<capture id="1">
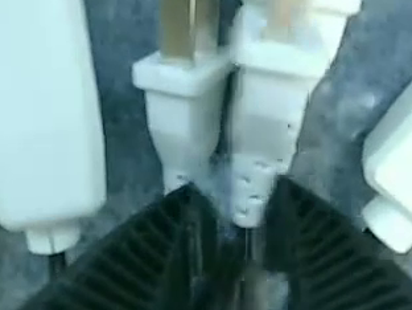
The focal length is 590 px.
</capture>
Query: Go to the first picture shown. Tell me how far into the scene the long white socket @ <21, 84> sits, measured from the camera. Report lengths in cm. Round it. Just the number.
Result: 10
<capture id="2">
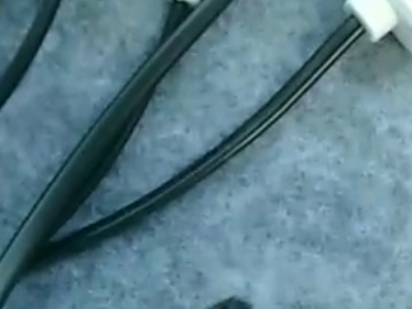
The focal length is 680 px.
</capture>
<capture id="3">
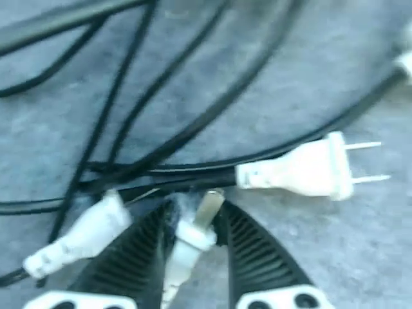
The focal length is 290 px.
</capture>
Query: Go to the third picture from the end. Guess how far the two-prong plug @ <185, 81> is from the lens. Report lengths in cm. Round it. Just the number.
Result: 11
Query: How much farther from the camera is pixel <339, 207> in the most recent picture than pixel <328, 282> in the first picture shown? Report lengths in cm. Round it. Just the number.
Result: 3
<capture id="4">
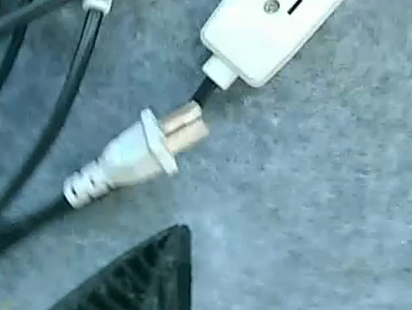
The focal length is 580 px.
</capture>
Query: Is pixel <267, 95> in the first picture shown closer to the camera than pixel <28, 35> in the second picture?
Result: Yep
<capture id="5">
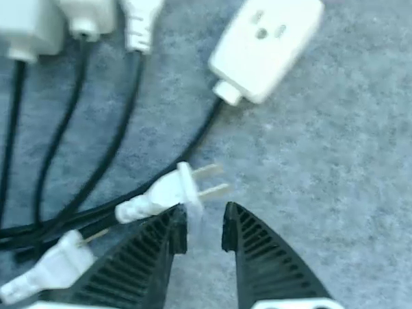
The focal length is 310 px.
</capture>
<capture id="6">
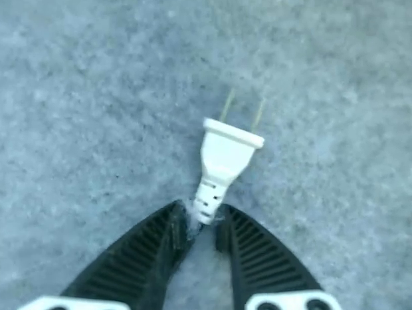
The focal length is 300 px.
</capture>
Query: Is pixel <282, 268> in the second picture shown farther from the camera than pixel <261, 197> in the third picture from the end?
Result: Nope
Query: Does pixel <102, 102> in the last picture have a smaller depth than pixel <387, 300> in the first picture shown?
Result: Nope
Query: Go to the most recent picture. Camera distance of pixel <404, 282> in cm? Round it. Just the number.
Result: 11
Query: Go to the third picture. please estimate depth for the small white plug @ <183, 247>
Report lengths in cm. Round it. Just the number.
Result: 11
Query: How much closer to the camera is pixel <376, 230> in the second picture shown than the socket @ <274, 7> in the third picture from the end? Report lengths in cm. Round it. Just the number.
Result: 3
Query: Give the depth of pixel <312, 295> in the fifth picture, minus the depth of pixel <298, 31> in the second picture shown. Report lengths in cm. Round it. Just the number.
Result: -9
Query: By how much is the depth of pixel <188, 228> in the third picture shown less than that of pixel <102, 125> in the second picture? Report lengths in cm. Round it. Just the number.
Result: 5
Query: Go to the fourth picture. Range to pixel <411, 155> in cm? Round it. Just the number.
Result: 20
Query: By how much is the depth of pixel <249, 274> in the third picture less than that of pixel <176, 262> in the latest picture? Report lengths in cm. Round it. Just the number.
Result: 3
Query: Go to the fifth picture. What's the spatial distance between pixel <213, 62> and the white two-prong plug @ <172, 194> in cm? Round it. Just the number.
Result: 6
